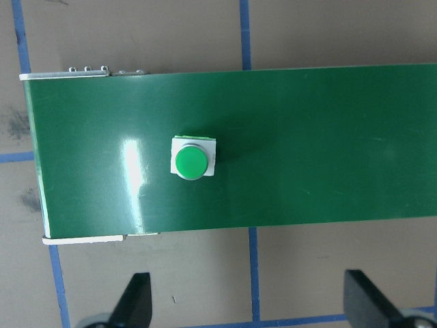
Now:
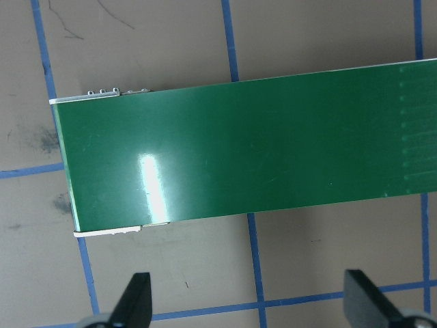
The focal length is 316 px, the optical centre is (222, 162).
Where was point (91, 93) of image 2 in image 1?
[73, 71]
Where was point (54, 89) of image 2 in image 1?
[29, 63]
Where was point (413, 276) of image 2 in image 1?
[425, 300]
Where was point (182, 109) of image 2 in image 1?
[185, 98]
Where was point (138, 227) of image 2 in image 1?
[121, 237]
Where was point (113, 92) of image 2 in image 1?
[101, 71]
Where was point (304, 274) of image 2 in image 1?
[306, 293]
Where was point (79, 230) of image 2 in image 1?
[49, 236]
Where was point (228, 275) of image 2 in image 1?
[221, 290]
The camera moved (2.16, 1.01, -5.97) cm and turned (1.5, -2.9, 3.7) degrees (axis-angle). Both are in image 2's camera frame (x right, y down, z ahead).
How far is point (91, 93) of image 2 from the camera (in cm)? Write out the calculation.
Match in image 1: (73, 71)
Lens distortion: small
With the camera's turn undone = (73, 71) rotated by (-1.5, 2.9, -3.7) degrees = (88, 91)
Disparity in x = 88 − 91 = -3 px, too small to triangulate
Depth ≈ 35.4 cm
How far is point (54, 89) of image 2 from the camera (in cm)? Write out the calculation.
Match in image 1: (29, 63)
Lens distortion: small
With the camera's turn undone = (29, 63) rotated by (-1.5, 2.9, -3.7) degrees = (46, 86)
Disparity in x = 46 − 54 = -8 px, too small to triangulate
Depth ≈ 41.7 cm
